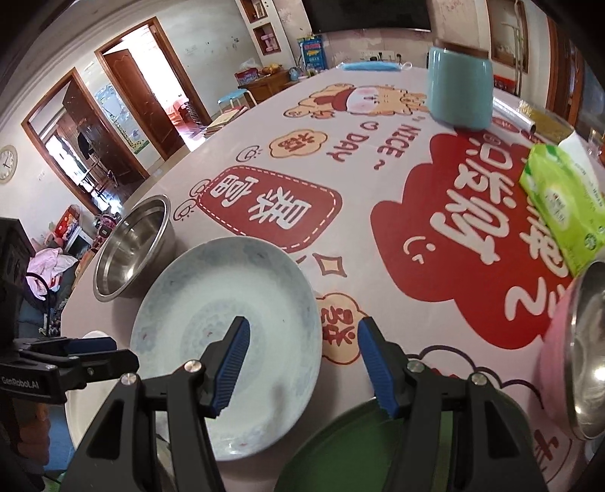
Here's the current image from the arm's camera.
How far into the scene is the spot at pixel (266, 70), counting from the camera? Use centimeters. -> Seen from the camera, the spot at pixel (266, 70) lies at a depth of 175.7 centimeters.
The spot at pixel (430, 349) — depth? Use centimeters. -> In this image, the depth of the spot at pixel (430, 349) is roughly 13.2 centimeters.
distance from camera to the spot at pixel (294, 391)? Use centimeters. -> The spot at pixel (294, 391) lies at roughly 13.2 centimeters from the camera.
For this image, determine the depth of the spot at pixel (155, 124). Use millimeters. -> The spot at pixel (155, 124) is at a depth of 2433 millimeters.
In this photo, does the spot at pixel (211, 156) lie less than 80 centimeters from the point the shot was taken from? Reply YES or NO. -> YES.
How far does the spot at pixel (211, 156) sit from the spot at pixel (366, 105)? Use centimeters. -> The actual distance between the spot at pixel (366, 105) and the spot at pixel (211, 156) is close to 29.5 centimeters.
